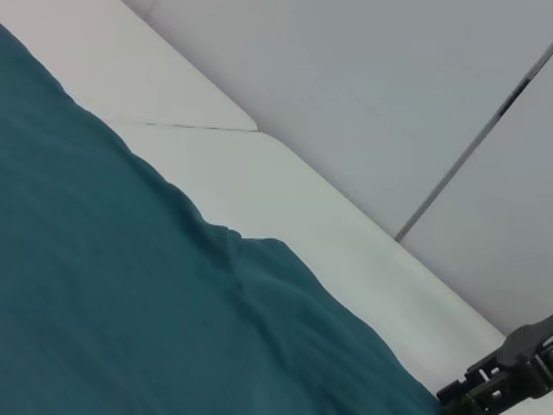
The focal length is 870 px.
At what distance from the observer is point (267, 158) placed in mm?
834

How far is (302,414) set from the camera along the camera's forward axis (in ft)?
1.564

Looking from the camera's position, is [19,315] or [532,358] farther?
[532,358]

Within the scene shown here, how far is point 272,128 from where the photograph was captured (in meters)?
0.921

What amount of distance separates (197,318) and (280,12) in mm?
493

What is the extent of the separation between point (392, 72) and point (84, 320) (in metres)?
0.513

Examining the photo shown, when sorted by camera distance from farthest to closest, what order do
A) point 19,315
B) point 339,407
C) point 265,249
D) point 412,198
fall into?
point 412,198
point 265,249
point 339,407
point 19,315

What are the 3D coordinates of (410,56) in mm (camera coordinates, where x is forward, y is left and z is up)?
(850, -130, 147)

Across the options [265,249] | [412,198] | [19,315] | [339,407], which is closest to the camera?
[19,315]

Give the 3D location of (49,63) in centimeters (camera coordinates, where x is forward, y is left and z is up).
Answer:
(69.0, 17.8, 11.3)

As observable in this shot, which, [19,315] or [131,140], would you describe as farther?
[131,140]

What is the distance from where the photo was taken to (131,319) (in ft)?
1.490

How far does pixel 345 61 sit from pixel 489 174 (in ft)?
0.604

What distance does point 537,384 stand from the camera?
53.9cm

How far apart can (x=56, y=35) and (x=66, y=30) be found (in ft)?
0.094

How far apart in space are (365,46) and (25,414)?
0.603 meters

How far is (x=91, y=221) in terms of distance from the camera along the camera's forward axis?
515 millimetres

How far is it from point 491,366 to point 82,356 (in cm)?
28.5

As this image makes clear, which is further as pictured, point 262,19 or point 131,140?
point 262,19

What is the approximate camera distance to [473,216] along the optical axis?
2.744ft

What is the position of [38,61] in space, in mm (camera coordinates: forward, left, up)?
(669, 181, 111)

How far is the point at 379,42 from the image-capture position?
863 millimetres

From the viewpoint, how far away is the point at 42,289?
0.430m
